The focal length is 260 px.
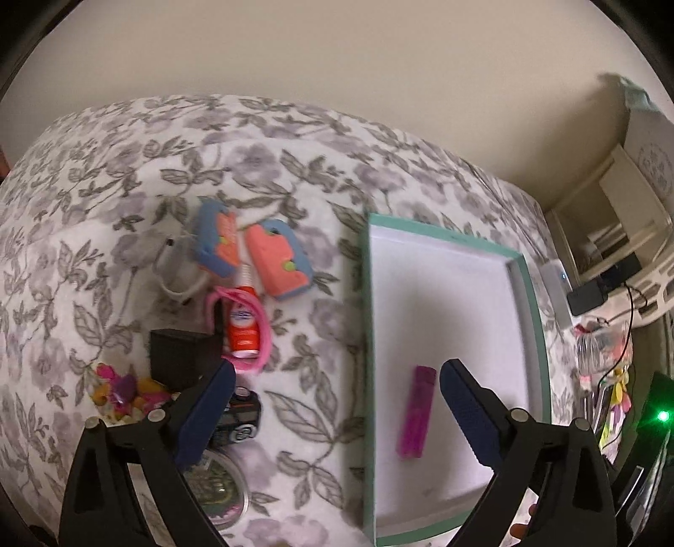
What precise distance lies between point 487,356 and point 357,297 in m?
0.157

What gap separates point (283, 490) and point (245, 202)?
26.5cm

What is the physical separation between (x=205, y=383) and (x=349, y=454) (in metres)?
0.145

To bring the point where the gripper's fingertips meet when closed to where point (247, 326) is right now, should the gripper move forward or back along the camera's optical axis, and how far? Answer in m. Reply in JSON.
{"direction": "forward", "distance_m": 0.049}

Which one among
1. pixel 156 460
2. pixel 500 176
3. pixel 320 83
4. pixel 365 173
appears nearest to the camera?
pixel 156 460

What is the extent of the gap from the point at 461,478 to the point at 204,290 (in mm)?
296

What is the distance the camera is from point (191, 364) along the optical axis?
13.8 centimetres

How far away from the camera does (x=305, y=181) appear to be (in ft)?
0.894

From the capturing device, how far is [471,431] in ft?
0.249

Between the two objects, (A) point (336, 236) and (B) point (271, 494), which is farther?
(A) point (336, 236)

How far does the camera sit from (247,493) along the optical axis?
0.122 m

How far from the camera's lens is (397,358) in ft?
0.705

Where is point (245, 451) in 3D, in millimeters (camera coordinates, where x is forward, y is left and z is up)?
(159, 68, -122)

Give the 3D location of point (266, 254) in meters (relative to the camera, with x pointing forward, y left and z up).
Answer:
(0.206, 0.057, 0.028)

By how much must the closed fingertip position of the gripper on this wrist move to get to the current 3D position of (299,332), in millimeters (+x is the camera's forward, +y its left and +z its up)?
(77, 30, 0)

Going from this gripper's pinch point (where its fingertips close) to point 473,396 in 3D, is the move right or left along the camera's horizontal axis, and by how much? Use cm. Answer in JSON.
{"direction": "right", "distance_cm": 5.0}

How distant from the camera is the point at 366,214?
0.899ft

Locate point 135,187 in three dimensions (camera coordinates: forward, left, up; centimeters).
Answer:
(22.1, 23.7, 12.0)

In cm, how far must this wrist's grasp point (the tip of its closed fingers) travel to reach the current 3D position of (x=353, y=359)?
8.3

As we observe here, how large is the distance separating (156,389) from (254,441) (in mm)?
82

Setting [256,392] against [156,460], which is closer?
[156,460]

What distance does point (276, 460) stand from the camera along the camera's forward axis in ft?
0.529

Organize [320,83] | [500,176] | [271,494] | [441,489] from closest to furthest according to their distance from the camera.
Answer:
[271,494] < [441,489] < [320,83] < [500,176]

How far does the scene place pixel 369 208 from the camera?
278mm

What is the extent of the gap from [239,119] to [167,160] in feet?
0.418

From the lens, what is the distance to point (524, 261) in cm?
27.7

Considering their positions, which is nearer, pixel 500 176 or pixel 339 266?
pixel 339 266
